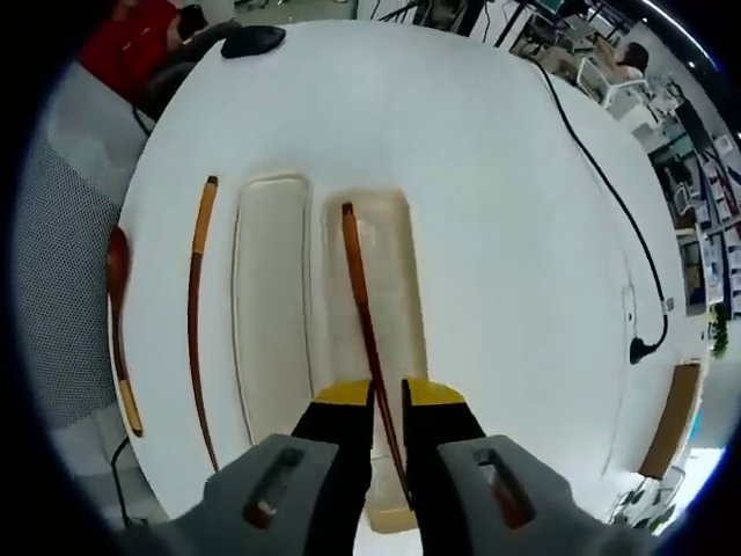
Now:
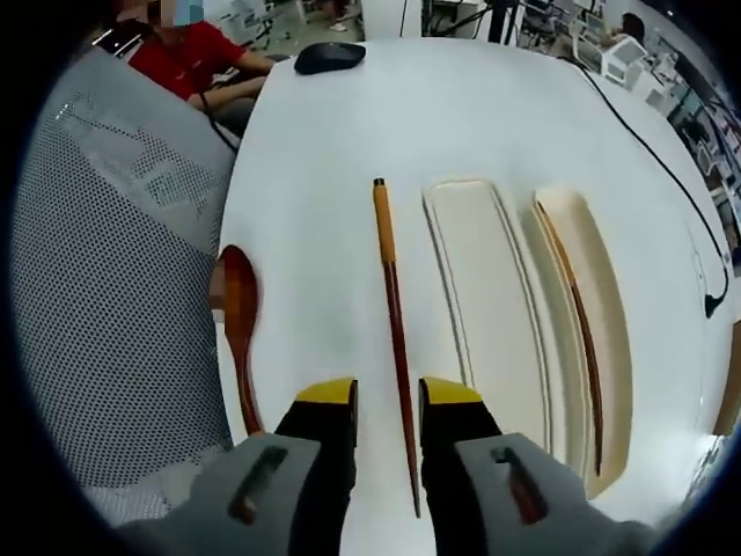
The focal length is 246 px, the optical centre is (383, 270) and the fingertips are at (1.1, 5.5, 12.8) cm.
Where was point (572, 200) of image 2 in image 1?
[397, 203]
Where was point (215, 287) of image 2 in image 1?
[105, 259]
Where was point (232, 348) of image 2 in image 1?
[109, 310]
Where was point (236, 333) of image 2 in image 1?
[112, 298]
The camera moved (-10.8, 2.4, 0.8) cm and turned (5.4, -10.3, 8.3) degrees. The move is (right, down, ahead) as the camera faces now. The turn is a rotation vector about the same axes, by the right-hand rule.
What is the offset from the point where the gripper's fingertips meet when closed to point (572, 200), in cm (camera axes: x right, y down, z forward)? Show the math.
In image 1: (397, 203)
Lens distortion: too large to triangulate
Depth by eye ≈ 13.5 cm
Right of the camera ≈ 13.8 cm
Down from the camera ≈ -5.1 cm
From the fingertips = (right, down, depth) − fingertips = (13.8, -5.1, 13.5) − (1.1, 5.5, 12.8) = (12.7, -10.6, 0.7) cm
Between the fingers? no
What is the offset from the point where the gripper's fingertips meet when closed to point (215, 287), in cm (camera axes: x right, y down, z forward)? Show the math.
In image 1: (105, 259)
Lens distortion: too large to triangulate
Depth by eye ≈ 14.0 cm
Right of the camera ≈ -11.6 cm
Down from the camera ≈ 1.2 cm
From the fingertips = (right, down, depth) − fingertips = (-11.6, 1.2, 14.0) − (1.1, 5.5, 12.8) = (-12.7, -4.3, 1.2) cm
Between the fingers? no
